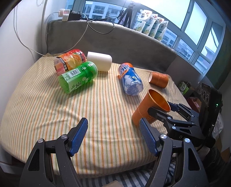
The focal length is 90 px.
Camera distance of the green bottle seen at (78, 77)?
(A) 22 cm
(B) 47 cm
-> A
Give me the range from the camera to the blue bottle seen at (130, 81).
(A) 54 cm
(B) 26 cm
-> B
Please tell me the depth of the orange-red bottle seen at (68, 61) as seen from the camera.
(A) 23 cm
(B) 13 cm
-> A
If you measured straight from the green bottle seen at (78, 77) to the orange-red bottle seen at (68, 61) with a ruler, what would you get?
(A) 11 cm
(B) 17 cm
(C) 7 cm
-> C
